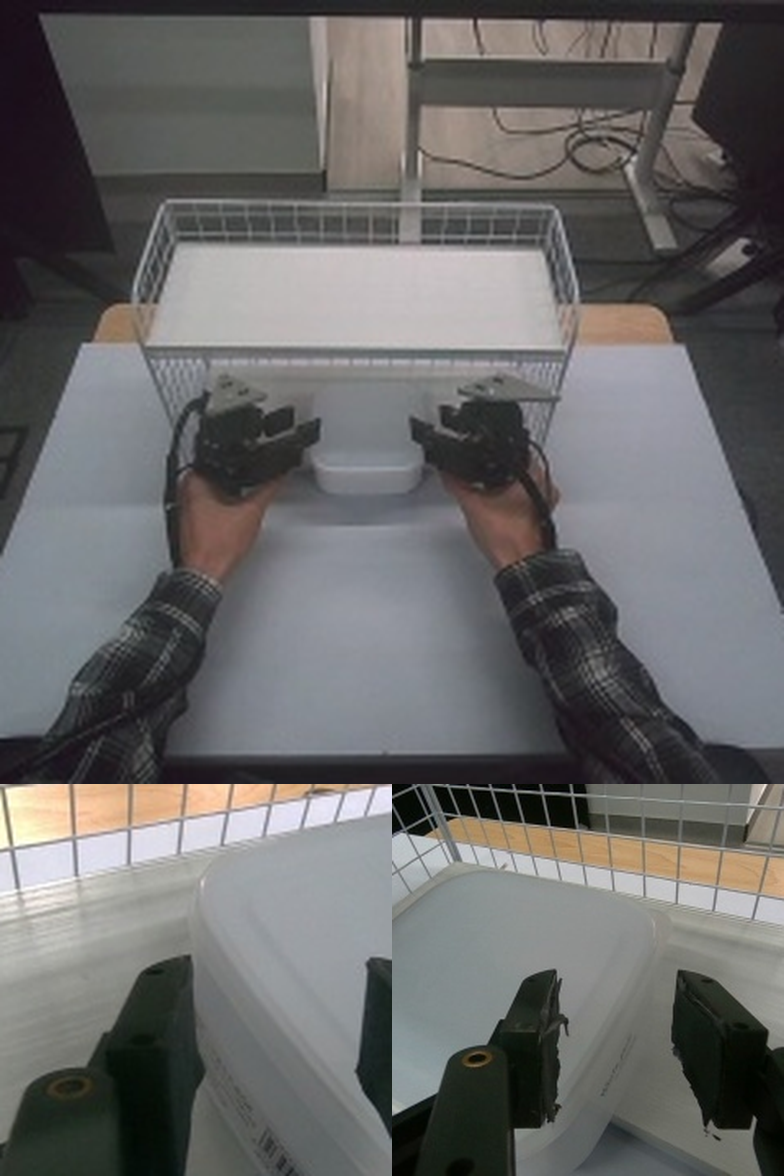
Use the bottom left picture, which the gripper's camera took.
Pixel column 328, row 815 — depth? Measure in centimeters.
Maybe 34.4 centimeters.

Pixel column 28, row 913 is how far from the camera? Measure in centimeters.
Approximately 23.0 centimeters.

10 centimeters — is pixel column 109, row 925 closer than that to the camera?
No.

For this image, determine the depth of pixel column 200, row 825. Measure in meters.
0.318 meters.

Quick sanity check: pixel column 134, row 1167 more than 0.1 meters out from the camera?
No.

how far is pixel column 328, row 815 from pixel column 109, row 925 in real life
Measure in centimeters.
About 18.3 centimeters.

